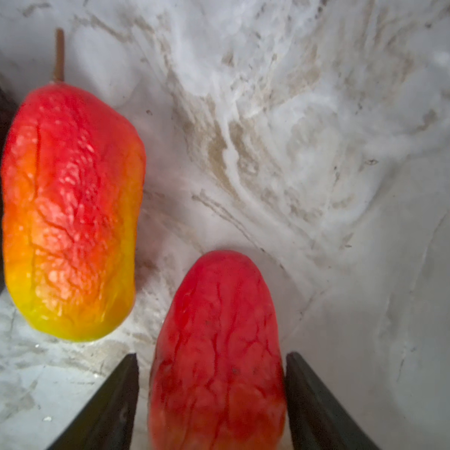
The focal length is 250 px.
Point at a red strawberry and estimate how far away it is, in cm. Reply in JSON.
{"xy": [215, 304], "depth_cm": 9.2}
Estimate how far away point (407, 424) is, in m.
0.139
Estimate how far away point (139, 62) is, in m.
0.103
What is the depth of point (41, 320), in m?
0.077
